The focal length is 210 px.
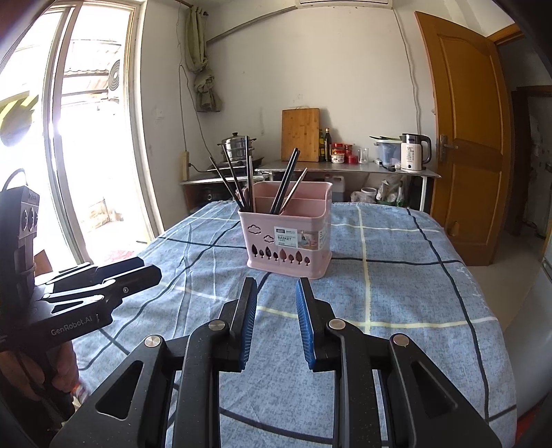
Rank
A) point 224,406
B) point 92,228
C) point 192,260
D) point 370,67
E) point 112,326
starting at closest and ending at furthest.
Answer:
point 224,406 < point 112,326 < point 192,260 < point 370,67 < point 92,228

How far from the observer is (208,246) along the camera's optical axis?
0.471m

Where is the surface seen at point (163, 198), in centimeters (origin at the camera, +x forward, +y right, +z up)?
(138.5, -81.2, 24.1)

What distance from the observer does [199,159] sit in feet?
5.470

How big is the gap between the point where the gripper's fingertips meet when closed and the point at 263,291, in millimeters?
199

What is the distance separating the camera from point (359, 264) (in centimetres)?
35.4

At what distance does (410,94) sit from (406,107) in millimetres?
119

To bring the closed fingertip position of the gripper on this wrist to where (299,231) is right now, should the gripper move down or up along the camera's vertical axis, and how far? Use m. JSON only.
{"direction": "up", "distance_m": 0.037}

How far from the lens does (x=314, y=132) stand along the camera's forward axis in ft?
4.837

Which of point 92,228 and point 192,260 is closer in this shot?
point 192,260

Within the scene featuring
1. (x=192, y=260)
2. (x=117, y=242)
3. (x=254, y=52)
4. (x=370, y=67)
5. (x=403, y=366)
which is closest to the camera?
(x=403, y=366)

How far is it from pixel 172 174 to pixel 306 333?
1628 millimetres

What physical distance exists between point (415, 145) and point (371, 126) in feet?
1.693

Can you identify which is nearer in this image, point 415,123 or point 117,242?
point 415,123

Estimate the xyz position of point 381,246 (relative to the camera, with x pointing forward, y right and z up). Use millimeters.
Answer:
(394, 218, -30)

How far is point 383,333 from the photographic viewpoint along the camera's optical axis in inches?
8.50

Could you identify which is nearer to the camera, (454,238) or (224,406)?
(224,406)

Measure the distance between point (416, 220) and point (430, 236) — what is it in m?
0.094

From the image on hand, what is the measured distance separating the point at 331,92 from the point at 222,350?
1.767 metres

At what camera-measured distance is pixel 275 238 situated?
0.340 m

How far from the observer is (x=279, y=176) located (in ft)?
4.696

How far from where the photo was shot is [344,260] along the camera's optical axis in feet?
1.228

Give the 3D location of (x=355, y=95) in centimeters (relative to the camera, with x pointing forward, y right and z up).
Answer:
(129.9, 62.2, 104.6)

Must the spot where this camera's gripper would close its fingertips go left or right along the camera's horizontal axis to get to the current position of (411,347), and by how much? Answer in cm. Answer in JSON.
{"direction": "right", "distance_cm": 5.0}

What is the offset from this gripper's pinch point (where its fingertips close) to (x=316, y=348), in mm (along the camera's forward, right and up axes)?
(-60, 15, -7)

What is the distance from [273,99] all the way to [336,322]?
5.972 ft

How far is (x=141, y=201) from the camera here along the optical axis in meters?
1.310
